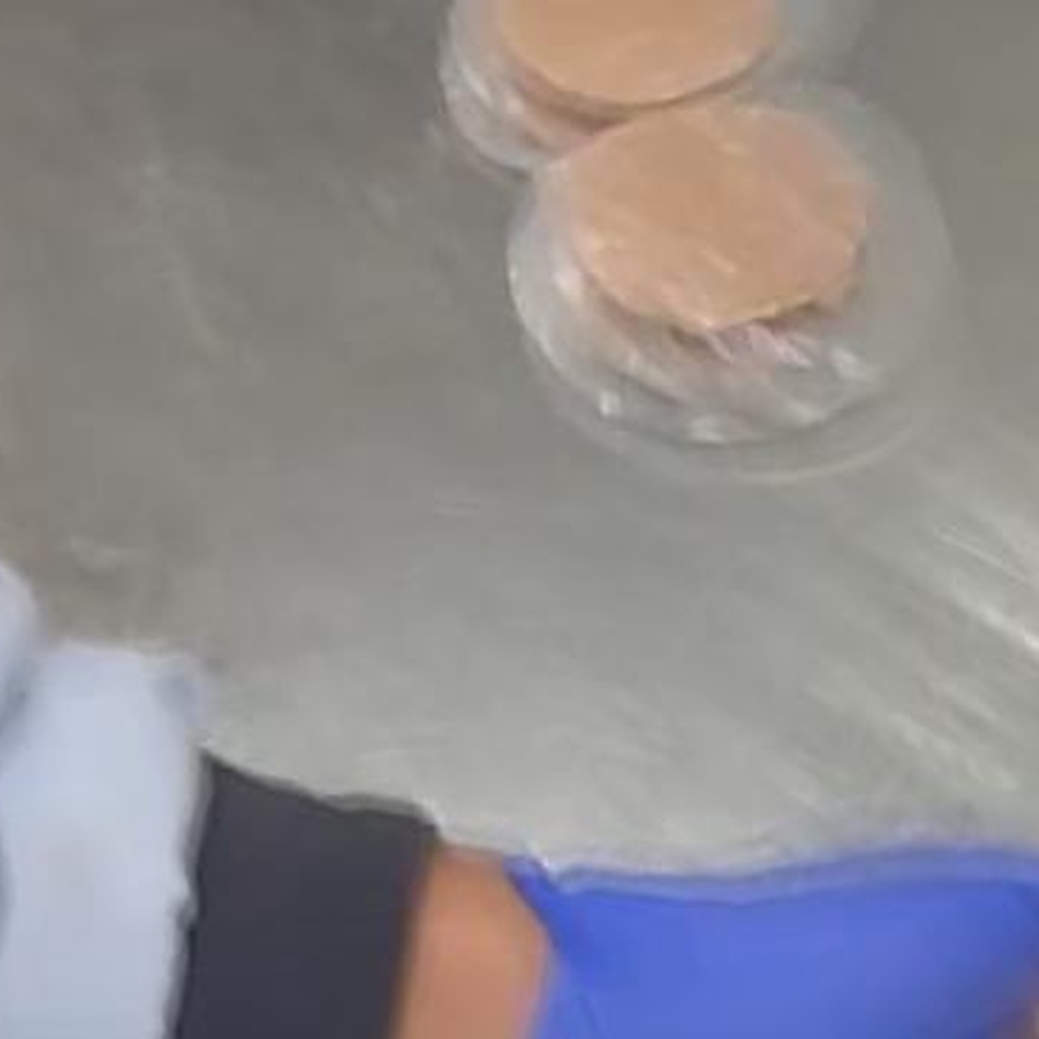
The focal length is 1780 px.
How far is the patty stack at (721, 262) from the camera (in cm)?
55.3
